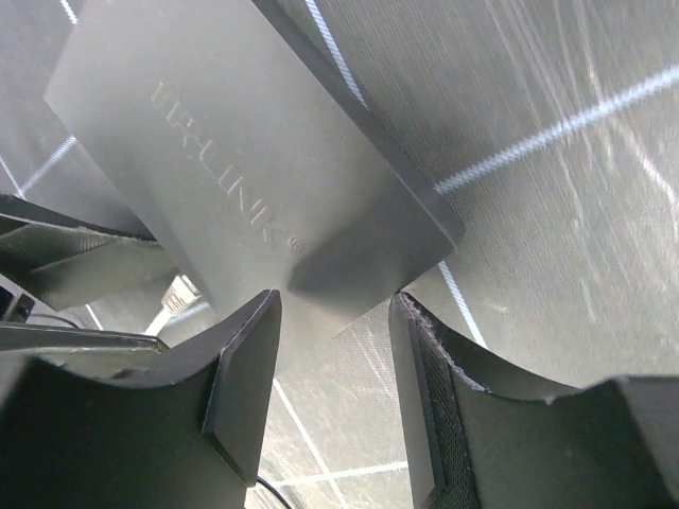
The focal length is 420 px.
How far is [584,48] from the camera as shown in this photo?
0.400ft

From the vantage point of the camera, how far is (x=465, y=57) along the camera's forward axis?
0.135 metres

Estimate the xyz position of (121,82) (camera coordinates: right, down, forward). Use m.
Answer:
(-0.085, -0.067, 0.160)

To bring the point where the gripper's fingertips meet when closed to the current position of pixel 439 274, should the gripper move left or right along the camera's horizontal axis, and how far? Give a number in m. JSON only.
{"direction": "right", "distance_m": 0.041}

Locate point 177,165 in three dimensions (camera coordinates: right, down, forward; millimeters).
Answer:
(-63, -34, 161)

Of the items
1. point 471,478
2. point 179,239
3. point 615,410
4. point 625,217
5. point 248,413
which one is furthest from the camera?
point 179,239

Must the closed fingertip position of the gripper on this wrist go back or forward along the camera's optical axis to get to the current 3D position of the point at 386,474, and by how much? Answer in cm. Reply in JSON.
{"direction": "forward", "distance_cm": 4.9}

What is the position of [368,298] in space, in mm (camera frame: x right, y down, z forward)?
(10, 16, 145)

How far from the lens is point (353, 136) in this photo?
0.131m

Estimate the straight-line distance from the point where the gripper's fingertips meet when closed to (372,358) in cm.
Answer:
4.7

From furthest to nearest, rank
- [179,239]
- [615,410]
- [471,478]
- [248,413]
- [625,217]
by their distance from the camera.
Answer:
[179,239], [625,217], [248,413], [471,478], [615,410]

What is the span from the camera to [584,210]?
13.4 cm

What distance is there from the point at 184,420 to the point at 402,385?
0.080m

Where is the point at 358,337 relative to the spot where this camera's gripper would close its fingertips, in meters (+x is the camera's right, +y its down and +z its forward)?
(0.010, 0.019, 0.033)

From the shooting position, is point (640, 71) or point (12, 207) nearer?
point (640, 71)

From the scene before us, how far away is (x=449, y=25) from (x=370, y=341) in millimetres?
123

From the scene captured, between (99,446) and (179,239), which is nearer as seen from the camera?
(99,446)

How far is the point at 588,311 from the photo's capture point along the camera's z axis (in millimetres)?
143

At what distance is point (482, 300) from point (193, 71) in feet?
0.439

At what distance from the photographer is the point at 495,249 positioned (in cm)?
14.9

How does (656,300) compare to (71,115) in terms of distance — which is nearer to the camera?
(656,300)

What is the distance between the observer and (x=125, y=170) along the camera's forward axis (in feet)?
0.565

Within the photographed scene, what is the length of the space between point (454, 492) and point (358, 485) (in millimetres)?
150

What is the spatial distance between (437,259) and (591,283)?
0.055 metres

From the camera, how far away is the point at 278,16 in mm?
142

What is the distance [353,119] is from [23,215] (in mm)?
151

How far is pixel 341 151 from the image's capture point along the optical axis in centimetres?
13.4
